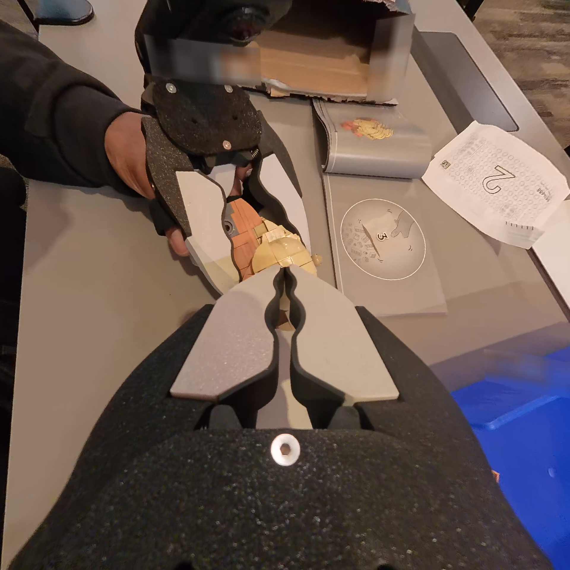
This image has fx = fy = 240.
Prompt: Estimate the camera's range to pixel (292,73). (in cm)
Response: Roughly 36.0 cm from the viewpoint.

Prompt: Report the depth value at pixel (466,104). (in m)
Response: Close to 0.400 m.

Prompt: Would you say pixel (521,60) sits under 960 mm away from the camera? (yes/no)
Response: no

